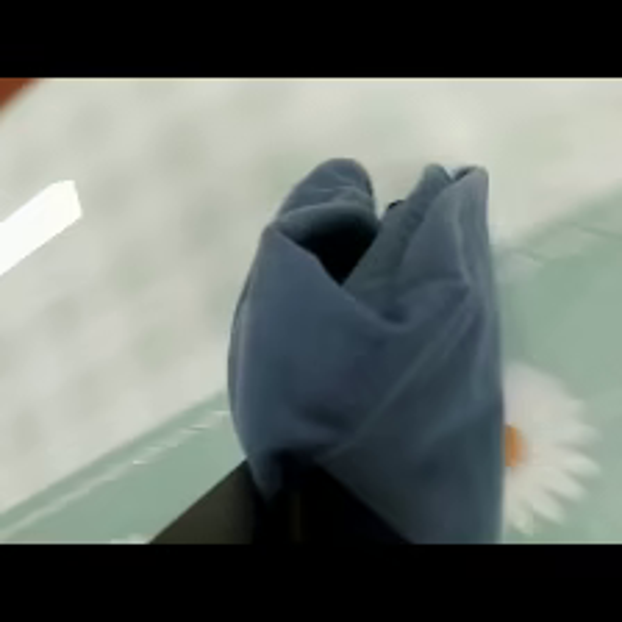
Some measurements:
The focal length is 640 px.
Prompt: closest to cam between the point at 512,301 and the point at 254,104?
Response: point at 512,301

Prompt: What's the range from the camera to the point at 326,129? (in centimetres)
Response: 49.4

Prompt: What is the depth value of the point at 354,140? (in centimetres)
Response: 48.4

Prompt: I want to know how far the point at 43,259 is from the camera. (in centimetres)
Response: 59.1

